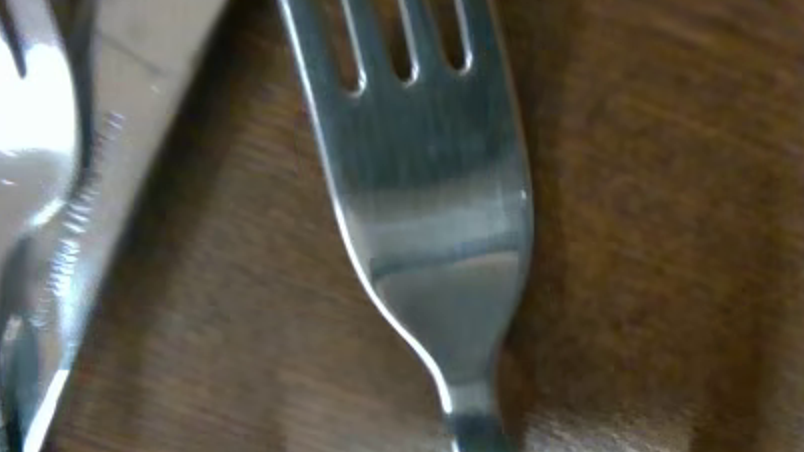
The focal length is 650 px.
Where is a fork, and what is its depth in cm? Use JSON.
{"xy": [421, 143], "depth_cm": 8.2}
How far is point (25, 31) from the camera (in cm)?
7.6
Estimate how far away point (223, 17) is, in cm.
8.3
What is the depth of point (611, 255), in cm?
9.0
